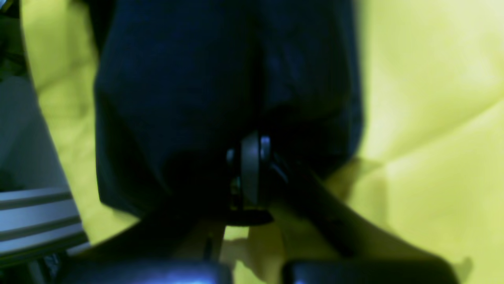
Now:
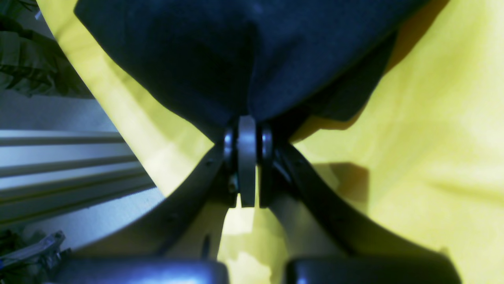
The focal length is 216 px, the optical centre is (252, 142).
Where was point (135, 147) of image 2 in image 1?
[79, 205]
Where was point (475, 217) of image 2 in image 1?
out of view
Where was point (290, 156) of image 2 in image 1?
on the gripper
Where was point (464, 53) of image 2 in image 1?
hidden
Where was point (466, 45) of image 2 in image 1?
hidden
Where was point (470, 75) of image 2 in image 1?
hidden
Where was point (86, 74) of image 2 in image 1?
[53, 118]
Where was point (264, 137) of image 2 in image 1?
on the gripper
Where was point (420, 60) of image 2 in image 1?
hidden
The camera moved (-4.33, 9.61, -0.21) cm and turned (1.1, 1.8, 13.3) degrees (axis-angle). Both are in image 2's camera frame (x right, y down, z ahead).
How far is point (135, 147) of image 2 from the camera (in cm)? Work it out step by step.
Same point in image 1: (79, 205)
Lens distortion: small
Corrected for the turn = (79, 205) rotated by (-1.1, -1.8, -13.3) degrees = (87, 251)
Disparity in y = 251 - 147 = 104 px
Pixels from centre = 251 - 142 = 109 px
Depth = (focal length × move down - pixels from centre × move ahead) / disparity = (216 × 9.61 - 109 × (-0.21)) / 104 = (2075.76 - (-22.89)) / 104 = 2098.65 / 104 = 20.2 cm
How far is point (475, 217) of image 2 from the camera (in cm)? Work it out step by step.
Same point in image 1: out of view, so can't triangulate
Estimated depth ≈ 12.5 cm
